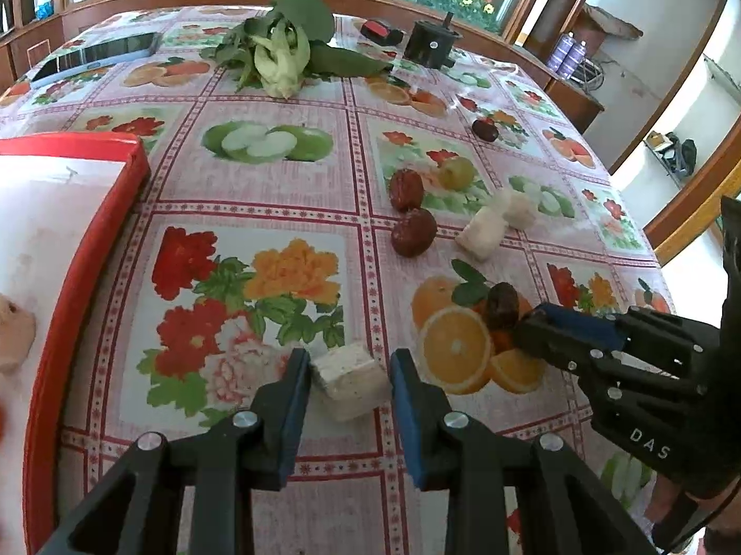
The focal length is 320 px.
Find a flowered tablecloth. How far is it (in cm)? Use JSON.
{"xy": [249, 187], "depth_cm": 16.9}
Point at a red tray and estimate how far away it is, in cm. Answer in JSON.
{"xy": [91, 249], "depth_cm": 9.9}
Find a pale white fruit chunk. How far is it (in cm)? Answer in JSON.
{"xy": [351, 383], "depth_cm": 10.3}
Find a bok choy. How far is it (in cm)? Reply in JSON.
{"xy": [280, 50], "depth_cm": 20.7}
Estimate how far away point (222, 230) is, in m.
0.151
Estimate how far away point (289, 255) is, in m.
0.153
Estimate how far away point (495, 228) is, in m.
0.163
